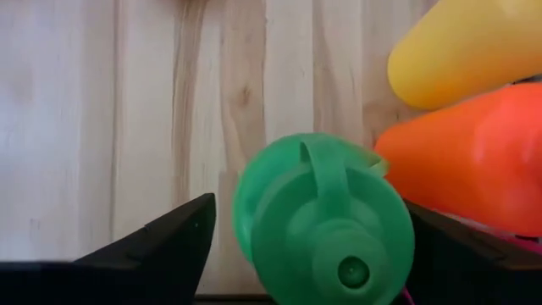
Question: For this image, determine the depth of the green bottle seen at (324, 232).
Answer: I'd say 66mm.

